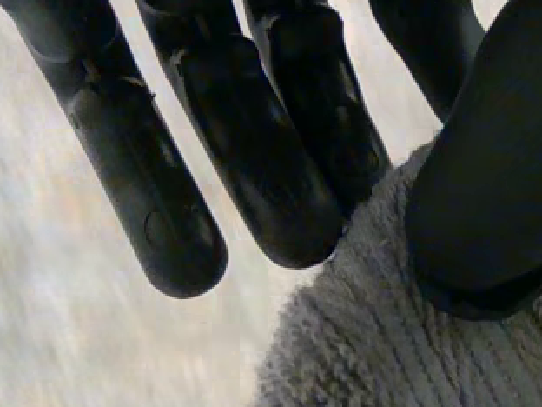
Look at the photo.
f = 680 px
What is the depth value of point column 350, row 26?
approx. 0.712 metres
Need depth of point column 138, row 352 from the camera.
approx. 0.688 metres
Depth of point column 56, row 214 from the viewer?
approx. 0.697 metres
